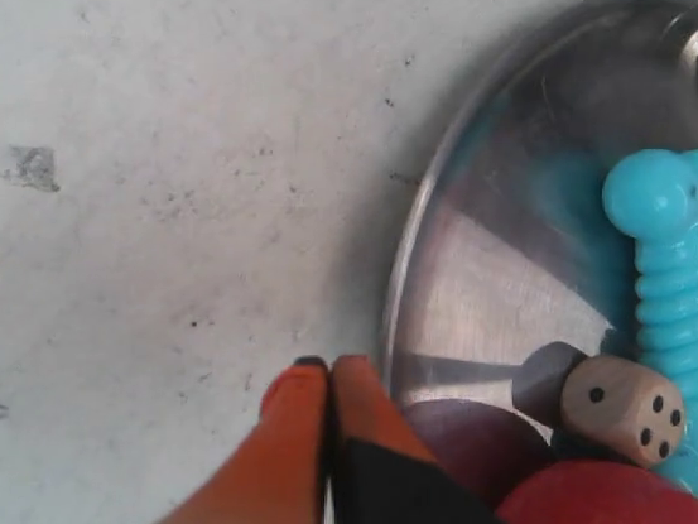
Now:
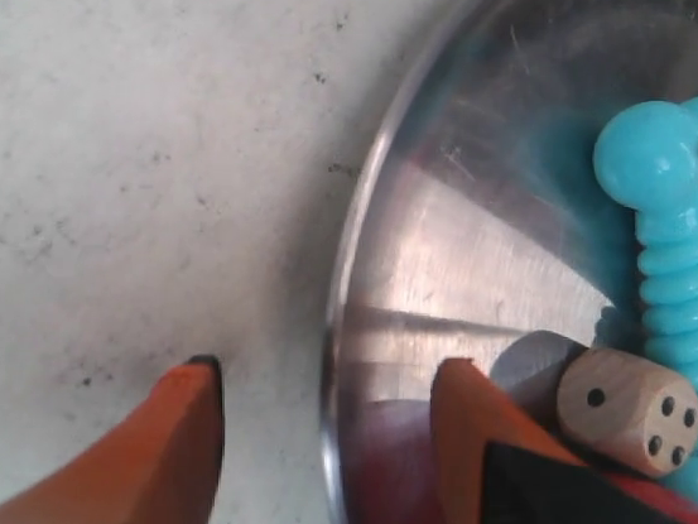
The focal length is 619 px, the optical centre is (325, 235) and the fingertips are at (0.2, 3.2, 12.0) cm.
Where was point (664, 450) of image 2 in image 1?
[653, 442]
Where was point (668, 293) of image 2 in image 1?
[660, 314]
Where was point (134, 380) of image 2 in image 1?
[229, 328]
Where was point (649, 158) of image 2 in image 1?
[650, 196]
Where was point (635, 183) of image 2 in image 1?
[637, 216]
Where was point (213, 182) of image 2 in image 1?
[302, 175]
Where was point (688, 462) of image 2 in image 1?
[672, 458]
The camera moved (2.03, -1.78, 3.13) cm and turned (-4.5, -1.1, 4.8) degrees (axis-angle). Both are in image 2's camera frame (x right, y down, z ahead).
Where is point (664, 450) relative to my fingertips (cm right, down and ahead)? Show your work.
In image 1: (653, 442)
Lens distortion: small
With the camera's turn undone = (653, 442) rotated by (4.5, 1.1, -4.8) degrees = (675, 363)
Disparity in y = 363 - 450 = -87 px
Pixels from centre = 363 - 235 = 128 px
Depth = (focal length * move down - pixels from centre * move ahead) / disparity = (619 * (-1.78) - 128 * 3.13) / (-87) = (-1101.82 - 400.64) / (-87) = -1502.46 / (-87) = 17.3 cm
Right of the camera = (x - centre x) * depth / focal length = (664 - 325) * 17.3 / 619 = 9.5 cm
Down from the camera = (y - centre y) * depth / focal length = (450 - 235) * 17.3 / 619 = 6.0 cm
Offset = (right, down, depth) - fingertips = (9.5, 6.0, 17.3) - (0.2, 3.2, 12.0) = (9.3, 2.8, 5.3) cm
Between the fingers? no
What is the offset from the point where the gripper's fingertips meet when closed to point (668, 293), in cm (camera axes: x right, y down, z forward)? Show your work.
In image 1: (660, 314)
Lens distortion: small
With the camera's turn undone = (660, 314) rotated by (4.5, 1.1, -4.8) degrees = (677, 237)
Disparity in y = 237 - 293 = -56 px
Pixels from centre = 237 - 235 = 2 px
Depth = (focal length * move down - pixels from centre * move ahead) / disparity = (619 * (-1.78) - 2 * 3.13) / (-56) = (-1101.82 - 6.26) / (-56) = -1108.08 / (-56) = 19.8 cm
Right of the camera: about 10.8 cm
Down from the camera: about 1.8 cm
Offset = (right, down, depth) - fingertips = (10.8, 1.8, 19.8) - (0.2, 3.2, 12.0) = (10.6, -1.4, 7.8) cm
Between the fingers? no
